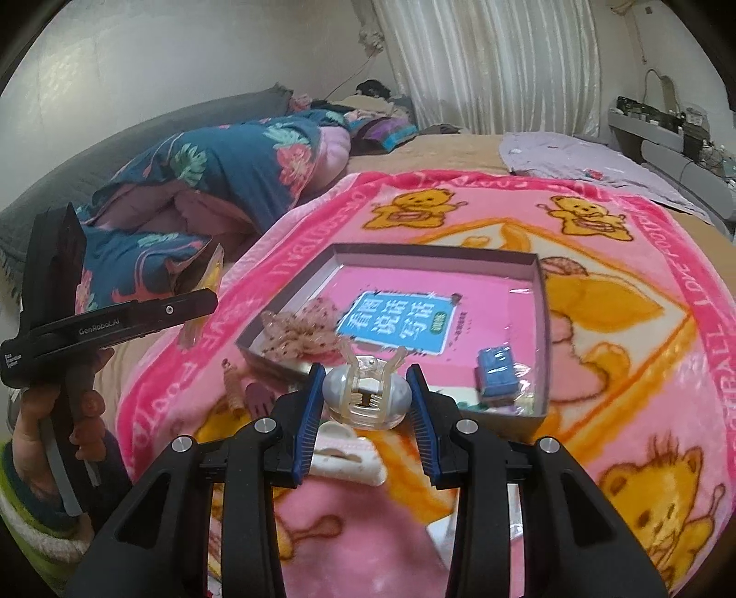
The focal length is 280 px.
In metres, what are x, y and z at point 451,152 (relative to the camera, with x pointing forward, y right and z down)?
(0.988, 0.350, -0.603)

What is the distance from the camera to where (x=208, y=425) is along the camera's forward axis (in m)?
0.242

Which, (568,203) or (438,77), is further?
(438,77)

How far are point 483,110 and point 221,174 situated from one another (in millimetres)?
2476

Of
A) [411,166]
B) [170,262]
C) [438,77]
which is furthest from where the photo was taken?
[438,77]

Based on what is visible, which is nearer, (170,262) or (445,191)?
(170,262)

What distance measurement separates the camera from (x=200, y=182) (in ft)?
1.518

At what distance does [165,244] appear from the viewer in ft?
1.540

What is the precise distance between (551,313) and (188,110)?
1.882 m

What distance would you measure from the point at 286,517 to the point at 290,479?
157mm

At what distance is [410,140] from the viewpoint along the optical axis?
1357 millimetres

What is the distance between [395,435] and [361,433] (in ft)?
0.093

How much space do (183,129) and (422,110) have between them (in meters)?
2.063

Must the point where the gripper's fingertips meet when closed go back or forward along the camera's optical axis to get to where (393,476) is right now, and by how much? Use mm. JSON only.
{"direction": "forward", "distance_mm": 50}

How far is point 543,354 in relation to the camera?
20.7 cm

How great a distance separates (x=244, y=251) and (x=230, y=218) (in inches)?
3.59

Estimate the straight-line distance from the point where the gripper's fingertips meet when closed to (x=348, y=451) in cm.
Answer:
8.7

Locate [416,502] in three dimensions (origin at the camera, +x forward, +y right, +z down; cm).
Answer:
(15.9, 3.6, 14.0)

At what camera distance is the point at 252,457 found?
6.3 centimetres

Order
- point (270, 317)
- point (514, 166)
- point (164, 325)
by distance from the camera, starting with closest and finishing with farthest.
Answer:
point (164, 325), point (270, 317), point (514, 166)

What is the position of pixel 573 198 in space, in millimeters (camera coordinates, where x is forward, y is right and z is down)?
(481, 475, -237)

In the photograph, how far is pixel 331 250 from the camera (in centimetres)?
42.9

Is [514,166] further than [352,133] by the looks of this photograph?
No

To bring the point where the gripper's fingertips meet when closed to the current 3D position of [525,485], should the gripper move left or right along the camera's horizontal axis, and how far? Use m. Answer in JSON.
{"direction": "right", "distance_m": 0.046}

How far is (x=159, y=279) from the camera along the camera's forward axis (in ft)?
1.413

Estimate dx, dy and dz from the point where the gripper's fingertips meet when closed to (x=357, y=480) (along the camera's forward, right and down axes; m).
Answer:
(0.043, -0.006, 0.090)

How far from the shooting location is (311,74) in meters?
2.031
